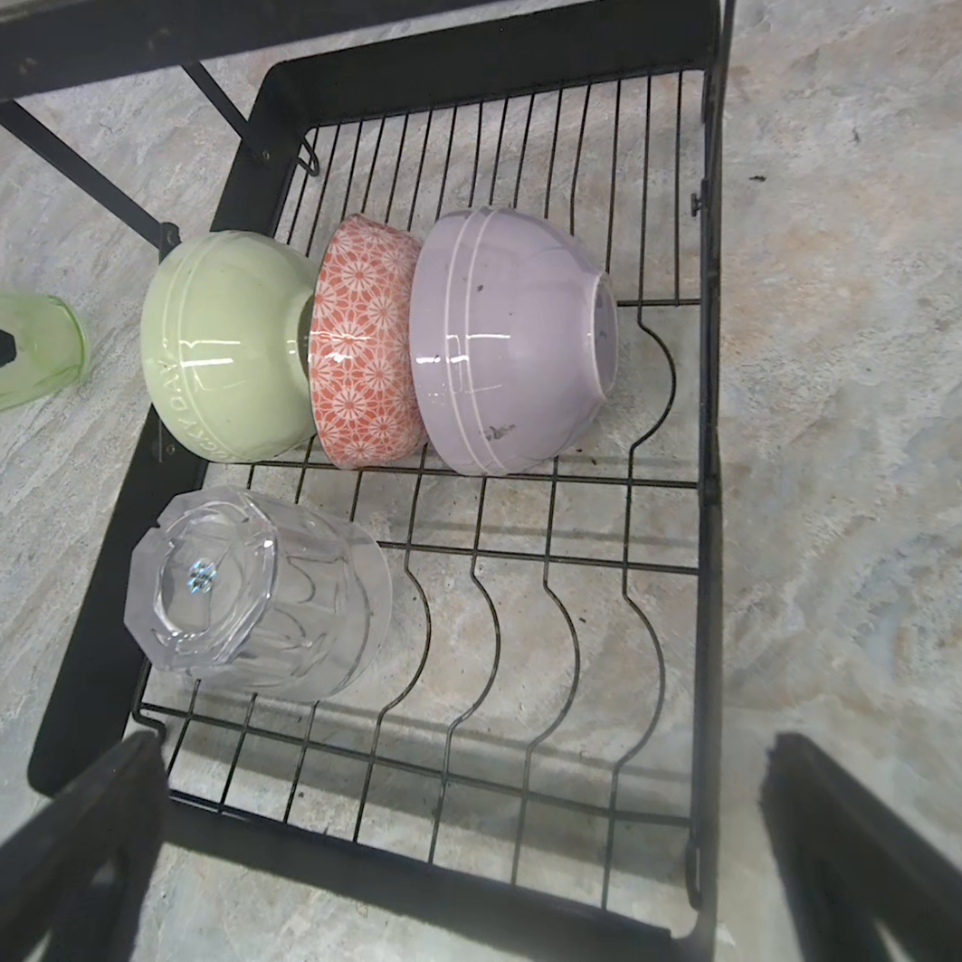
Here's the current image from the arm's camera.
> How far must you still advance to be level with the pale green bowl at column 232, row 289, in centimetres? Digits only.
21
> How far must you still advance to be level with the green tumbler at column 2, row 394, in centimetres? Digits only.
30
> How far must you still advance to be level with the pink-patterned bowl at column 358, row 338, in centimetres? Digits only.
17
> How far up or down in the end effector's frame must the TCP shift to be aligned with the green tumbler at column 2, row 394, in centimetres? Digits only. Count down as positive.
7
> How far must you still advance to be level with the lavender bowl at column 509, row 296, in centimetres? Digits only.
16
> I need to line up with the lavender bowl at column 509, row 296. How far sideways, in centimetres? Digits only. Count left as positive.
-2
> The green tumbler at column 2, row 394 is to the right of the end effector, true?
nope
